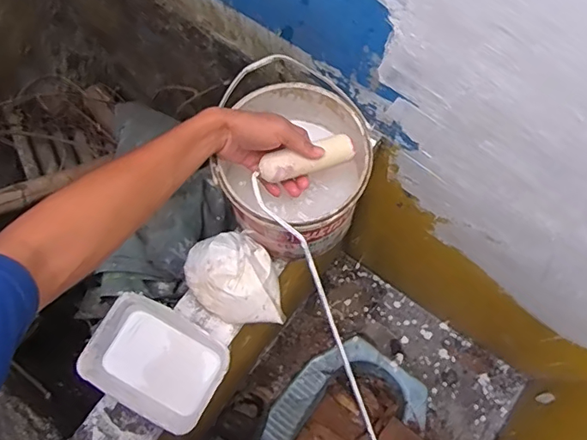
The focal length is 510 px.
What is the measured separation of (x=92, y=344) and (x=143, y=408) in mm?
108

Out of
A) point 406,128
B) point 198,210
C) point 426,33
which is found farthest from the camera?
point 198,210

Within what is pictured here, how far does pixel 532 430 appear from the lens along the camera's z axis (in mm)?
1187

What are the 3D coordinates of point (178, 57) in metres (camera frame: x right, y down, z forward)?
(-0.233, -0.331, 1.033)

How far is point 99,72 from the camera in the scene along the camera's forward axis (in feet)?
4.729

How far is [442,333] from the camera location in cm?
141.9

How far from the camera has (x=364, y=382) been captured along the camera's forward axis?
56.64 inches

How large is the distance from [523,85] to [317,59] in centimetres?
30.6

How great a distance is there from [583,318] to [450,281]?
524 millimetres

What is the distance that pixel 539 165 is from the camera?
62.0 cm

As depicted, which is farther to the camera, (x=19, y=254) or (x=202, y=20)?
(x=202, y=20)

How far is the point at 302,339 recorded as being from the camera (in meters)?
1.410

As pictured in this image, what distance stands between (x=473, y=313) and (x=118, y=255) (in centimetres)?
94.2

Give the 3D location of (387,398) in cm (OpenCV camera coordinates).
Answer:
(25.9, 49.1, 140.3)

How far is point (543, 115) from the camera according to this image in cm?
54.1

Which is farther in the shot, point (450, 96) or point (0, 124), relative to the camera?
point (0, 124)

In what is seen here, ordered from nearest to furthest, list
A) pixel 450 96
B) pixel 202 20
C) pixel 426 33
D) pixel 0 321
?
pixel 0 321, pixel 426 33, pixel 450 96, pixel 202 20

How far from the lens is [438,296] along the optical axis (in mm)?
1424

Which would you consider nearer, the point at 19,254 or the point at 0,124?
the point at 19,254

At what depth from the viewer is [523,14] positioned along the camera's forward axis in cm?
45.8

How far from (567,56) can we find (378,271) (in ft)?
3.522

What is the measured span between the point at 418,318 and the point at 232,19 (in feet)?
3.207

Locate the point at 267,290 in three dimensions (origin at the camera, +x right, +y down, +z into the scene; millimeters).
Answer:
(-36, 97, 702)
